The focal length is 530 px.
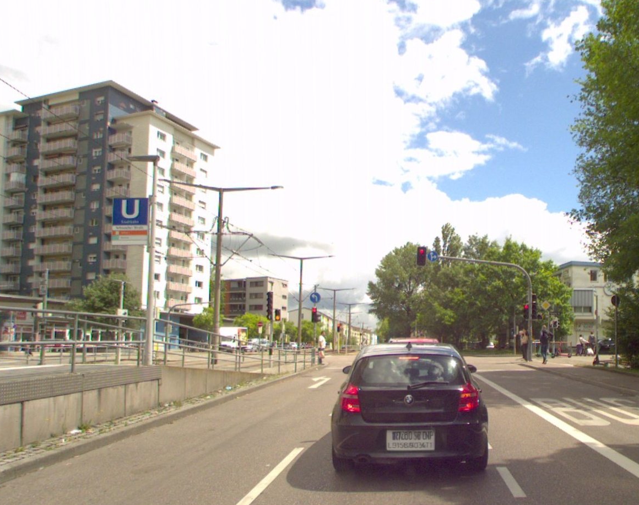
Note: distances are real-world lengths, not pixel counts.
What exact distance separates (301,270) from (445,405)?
49.4 meters

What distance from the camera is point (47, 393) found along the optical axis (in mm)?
7616

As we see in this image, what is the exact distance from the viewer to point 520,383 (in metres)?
15.3

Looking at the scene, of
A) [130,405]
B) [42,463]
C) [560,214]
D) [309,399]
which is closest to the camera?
[42,463]

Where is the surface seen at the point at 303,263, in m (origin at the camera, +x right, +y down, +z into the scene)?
(-1.12, 1.26, 54.67)

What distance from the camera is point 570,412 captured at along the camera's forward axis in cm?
915

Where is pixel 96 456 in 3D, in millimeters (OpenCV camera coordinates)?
(-2777, 2602, 7125)

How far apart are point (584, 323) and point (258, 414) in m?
58.1

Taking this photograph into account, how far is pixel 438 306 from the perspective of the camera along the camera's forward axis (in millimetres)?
62888

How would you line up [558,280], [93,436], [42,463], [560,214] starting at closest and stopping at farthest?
[42,463] → [93,436] → [560,214] → [558,280]

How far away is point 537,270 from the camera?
5550 cm

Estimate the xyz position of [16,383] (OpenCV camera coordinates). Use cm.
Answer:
(-361, 162, 709)

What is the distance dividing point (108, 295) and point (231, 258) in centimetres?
3937

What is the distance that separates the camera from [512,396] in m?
12.0

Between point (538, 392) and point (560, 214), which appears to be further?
point (560, 214)

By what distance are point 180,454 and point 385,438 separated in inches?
128

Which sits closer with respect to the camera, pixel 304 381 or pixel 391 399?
pixel 391 399

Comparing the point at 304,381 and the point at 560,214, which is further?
the point at 304,381

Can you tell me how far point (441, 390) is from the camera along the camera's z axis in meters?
5.19

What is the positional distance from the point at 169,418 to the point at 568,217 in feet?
41.6

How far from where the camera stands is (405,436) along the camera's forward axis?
4.97m

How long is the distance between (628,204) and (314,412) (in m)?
12.4

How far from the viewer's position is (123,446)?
765 centimetres
